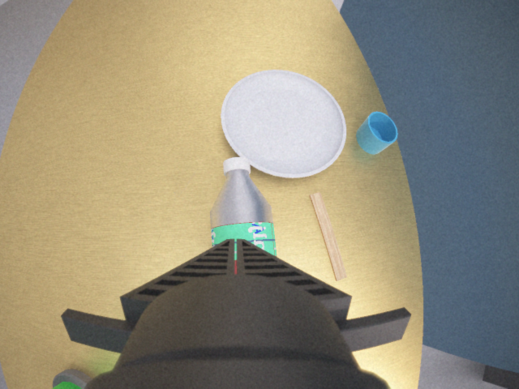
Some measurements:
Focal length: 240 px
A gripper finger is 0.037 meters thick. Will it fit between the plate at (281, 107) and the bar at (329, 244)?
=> No
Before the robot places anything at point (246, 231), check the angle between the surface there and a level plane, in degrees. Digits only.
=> 2
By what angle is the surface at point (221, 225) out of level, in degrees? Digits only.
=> 39
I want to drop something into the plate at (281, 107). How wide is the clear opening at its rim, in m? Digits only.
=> 0.164
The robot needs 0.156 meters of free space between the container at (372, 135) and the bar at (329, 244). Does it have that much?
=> No
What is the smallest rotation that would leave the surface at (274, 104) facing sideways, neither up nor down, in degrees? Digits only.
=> 90
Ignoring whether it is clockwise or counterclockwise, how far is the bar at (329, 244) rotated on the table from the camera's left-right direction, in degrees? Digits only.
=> 73
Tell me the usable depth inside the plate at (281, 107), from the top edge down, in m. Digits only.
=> 0.017
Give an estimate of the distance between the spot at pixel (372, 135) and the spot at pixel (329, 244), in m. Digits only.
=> 0.156
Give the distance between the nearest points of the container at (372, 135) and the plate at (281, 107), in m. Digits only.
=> 0.026
